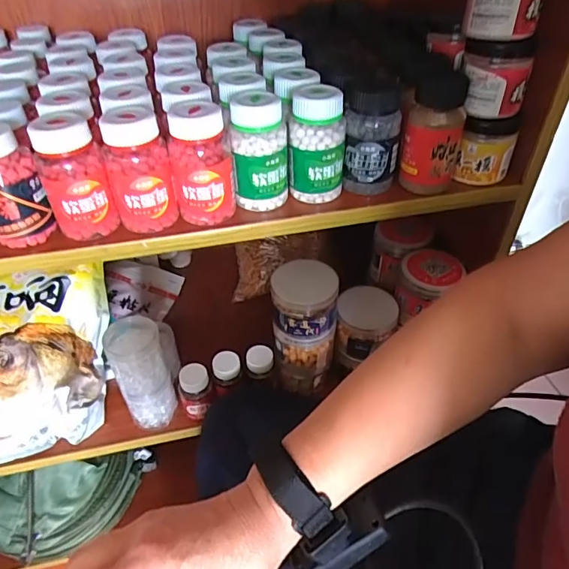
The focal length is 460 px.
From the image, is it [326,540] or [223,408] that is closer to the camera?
[326,540]

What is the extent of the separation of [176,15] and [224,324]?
0.48 m

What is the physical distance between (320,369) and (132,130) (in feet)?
1.27

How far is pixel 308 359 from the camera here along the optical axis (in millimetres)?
601

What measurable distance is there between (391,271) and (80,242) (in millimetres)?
414

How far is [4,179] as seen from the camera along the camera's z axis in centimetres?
37.3

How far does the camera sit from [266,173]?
1.389ft

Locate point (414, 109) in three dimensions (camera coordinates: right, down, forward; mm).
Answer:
(121, -162, 428)

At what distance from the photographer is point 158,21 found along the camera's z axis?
2.151 ft

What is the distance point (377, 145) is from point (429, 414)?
9.98 inches

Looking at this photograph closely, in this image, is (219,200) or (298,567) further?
(219,200)

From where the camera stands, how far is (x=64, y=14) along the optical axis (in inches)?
24.46

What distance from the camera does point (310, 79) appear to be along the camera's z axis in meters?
0.44

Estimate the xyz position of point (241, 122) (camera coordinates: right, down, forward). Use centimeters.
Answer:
(-3.8, -14.1, 40.3)

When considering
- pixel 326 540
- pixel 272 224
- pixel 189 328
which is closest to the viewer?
pixel 326 540

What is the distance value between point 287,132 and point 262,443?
356 mm

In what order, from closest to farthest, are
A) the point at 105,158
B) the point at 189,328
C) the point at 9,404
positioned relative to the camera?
the point at 105,158
the point at 9,404
the point at 189,328

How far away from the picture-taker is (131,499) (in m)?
0.84

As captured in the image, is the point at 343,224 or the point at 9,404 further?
the point at 9,404

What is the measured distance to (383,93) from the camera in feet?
1.39

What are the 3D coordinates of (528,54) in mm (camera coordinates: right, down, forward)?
(219, -206, 414)

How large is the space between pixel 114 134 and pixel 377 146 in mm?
233

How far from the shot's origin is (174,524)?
27.4 cm
